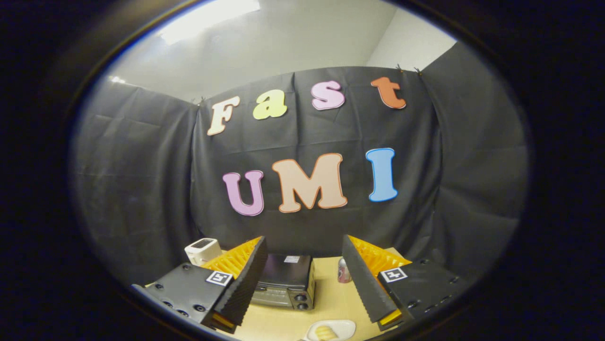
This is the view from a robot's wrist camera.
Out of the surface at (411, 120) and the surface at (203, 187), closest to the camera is the surface at (411, 120).
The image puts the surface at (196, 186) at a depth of 35.3 inches.
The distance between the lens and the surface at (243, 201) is 33.1 inches.
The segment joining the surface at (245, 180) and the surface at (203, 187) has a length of 14.7 inches.
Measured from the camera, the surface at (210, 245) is 25.3 inches away.
